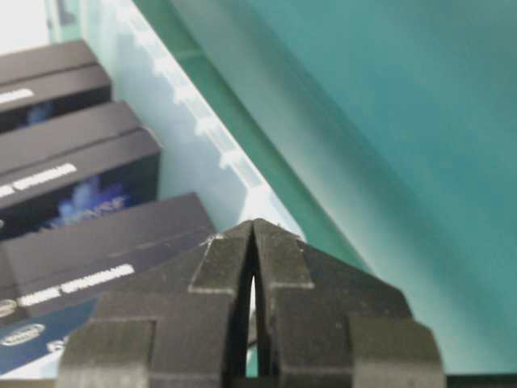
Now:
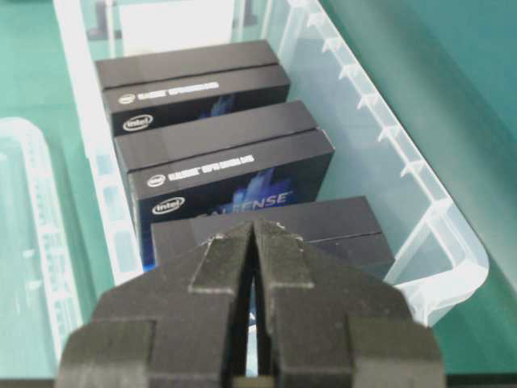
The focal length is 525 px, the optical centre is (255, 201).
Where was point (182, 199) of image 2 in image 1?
[1, 221]
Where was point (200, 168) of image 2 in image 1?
[14, 186]
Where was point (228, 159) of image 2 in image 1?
[46, 172]
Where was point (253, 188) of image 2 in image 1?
[80, 198]
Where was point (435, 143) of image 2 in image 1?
[279, 125]
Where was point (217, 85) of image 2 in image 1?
[30, 92]
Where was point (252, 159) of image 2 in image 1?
[74, 169]
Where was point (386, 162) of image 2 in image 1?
[207, 155]
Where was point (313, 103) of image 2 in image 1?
[137, 102]
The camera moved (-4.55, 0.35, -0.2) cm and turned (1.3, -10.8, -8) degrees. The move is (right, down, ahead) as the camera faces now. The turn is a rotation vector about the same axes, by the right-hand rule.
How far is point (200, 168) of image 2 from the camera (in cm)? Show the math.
In image 1: (14, 186)
Lens distortion: small
With the camera's turn undone = (14, 186) rotated by (-1.3, 10.8, 8) degrees = (129, 174)
Shift in x = 129 - 200 = -71 px
Pixels from centre = 129 - 255 = -126 px
Depth = (focal length × move right - pixels from centre × move ahead) / shift = (525 × (-4.55) - (-126) × (-0.2)) / (-71) = (-2388.75 - 25.2) / (-71) = -2413.95 / (-71) = 34.0 cm
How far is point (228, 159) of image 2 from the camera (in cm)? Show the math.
In image 1: (46, 172)
Lens distortion: small
With the camera's turn undone = (46, 172) rotated by (-1.3, 10.8, 8) degrees = (159, 165)
Shift in x = 159 - 228 = -69 px
Pixels from centre = 159 - 255 = -96 px
Depth = (focal length × move right - pixels from centre × move ahead) / shift = (525 × (-4.55) - (-96) × (-0.2)) / (-69) = (-2388.75 - 19.2) / (-69) = -2407.95 / (-69) = 34.9 cm
